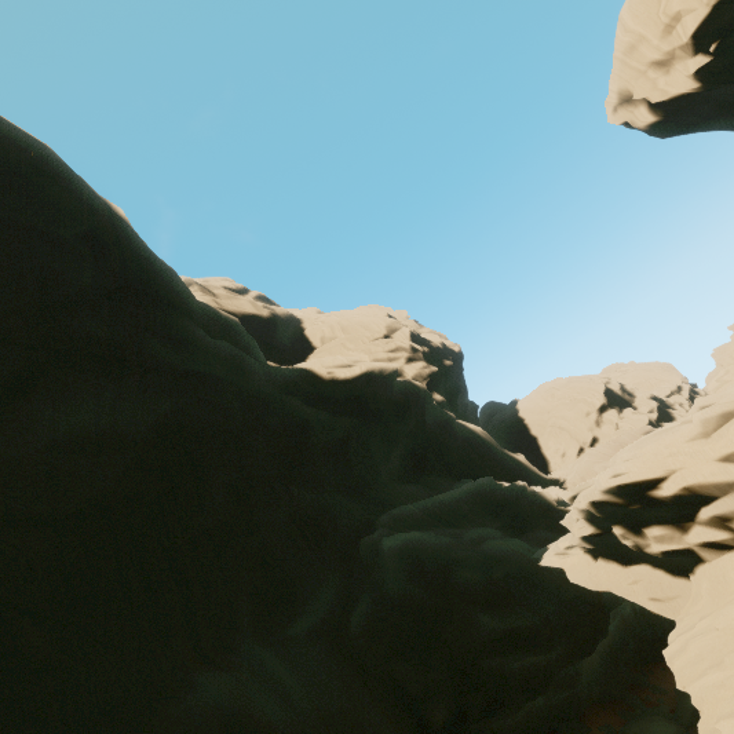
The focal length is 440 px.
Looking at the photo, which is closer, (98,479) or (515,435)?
(98,479)

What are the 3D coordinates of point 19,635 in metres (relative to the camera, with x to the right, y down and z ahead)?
(-8.72, 6.76, 11.18)

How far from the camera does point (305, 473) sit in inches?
935

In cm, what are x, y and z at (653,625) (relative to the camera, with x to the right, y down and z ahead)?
(1602, 1448, 2398)

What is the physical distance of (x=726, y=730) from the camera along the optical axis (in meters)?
5.07

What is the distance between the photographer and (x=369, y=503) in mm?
24682

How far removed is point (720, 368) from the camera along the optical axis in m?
24.5

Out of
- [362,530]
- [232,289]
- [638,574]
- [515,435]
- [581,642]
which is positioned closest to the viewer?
[638,574]

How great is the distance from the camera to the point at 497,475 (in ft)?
127

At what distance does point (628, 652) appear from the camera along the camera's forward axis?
22973mm

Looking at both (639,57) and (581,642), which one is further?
(639,57)

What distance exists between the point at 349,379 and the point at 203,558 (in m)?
18.5

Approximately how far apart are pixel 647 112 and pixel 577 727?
31033mm

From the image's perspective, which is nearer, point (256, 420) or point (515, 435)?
point (256, 420)

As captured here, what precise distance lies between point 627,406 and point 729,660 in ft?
170

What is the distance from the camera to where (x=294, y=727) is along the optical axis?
11716mm

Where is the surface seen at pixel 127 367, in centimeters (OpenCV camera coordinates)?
(-931, 1, 1739)

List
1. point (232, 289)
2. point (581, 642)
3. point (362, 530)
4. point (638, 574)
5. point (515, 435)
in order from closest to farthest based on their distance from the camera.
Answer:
point (638, 574) < point (581, 642) < point (362, 530) < point (515, 435) < point (232, 289)

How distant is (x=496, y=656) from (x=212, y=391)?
53.2 feet

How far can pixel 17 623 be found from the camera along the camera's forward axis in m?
11.4

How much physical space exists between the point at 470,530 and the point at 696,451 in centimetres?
1371

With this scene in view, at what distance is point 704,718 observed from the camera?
6.52 m

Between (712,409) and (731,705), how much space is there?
4.87m
